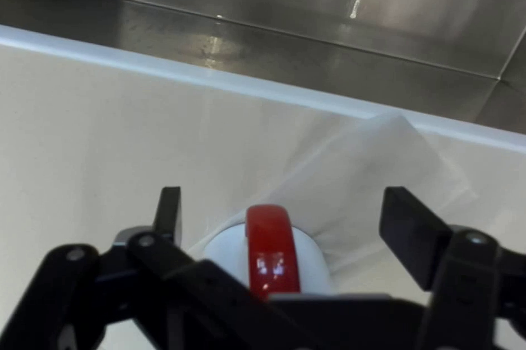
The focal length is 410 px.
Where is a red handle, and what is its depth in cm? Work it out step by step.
Pixel: (268, 230)
Endpoints: (248, 253), (294, 248)
Size in pixels = √((294 - 248)² + (253 - 248)²) = 46 px
Physical size ≈ 1.7 cm
Distance = focal length · physical size / size in pixels = 410 · 1.7 / 46 = 15.2 cm
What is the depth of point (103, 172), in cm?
21.2
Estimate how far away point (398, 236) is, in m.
0.148
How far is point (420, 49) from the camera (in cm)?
34.3
